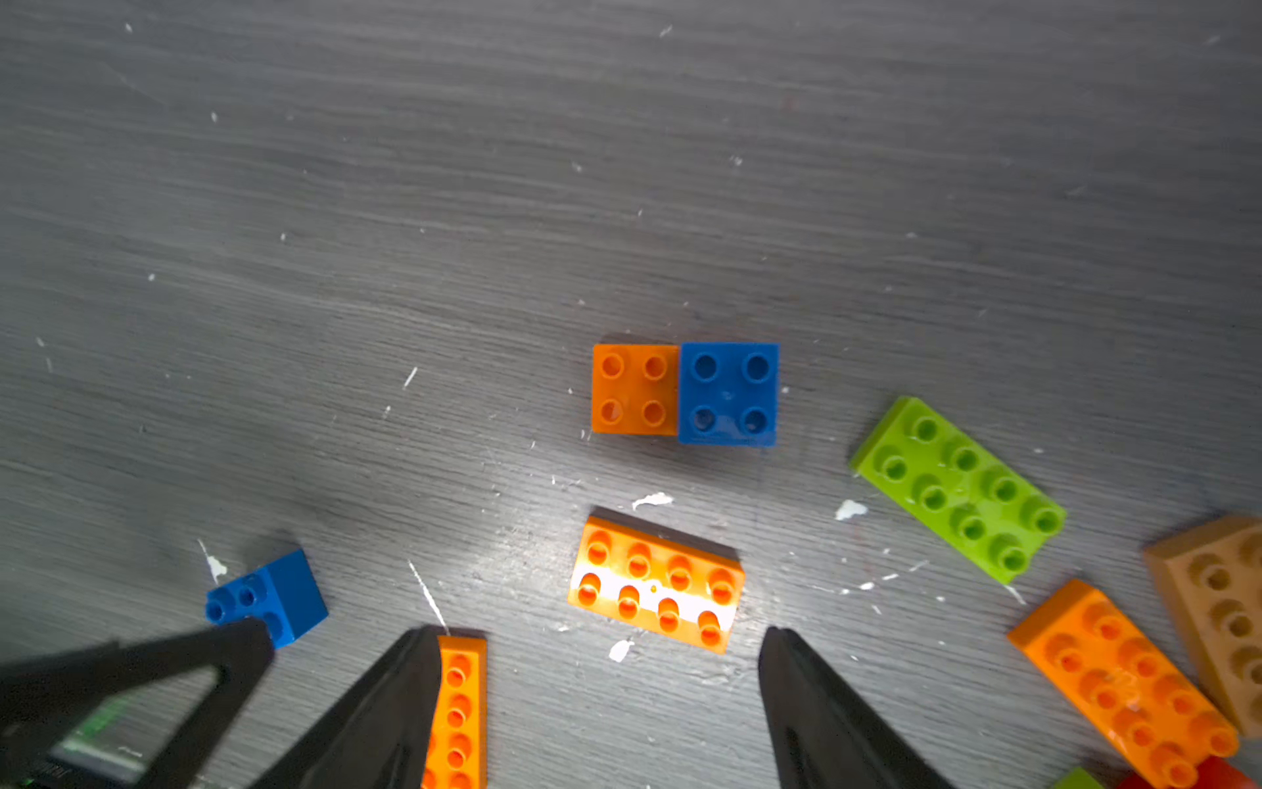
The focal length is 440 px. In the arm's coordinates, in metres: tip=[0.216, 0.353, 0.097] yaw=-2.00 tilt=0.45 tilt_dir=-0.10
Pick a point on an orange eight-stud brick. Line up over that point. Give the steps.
Orange eight-stud brick: pixel (654, 584)
Where the gripper would land: (648, 528)
Gap right in the picture ≈ 0.003 m
Gap up in the picture ≈ -0.018 m
Picture right, in the arm's axes = (cos(yaw), sin(yaw)) = (cos(-2.00), sin(-2.00)) = (-0.416, -0.909)
Picture up, in the arm's axes = (-sin(yaw), cos(yaw)) = (0.909, -0.416)
Move = gap right × picture right + gap up × picture up = 0.003 × (-0.416, -0.909) + (-0.018) × (0.909, -0.416) = (-0.018, 0.005) m
Target = tip + move = (0.216, 0.353) + (-0.018, 0.005) = (0.198, 0.358) m
Length of the move = √((-0.018)² + 0.005²) = 0.019 m
Lined up before the move (within 0.02 m)? 0.019 < 0.02, so yes
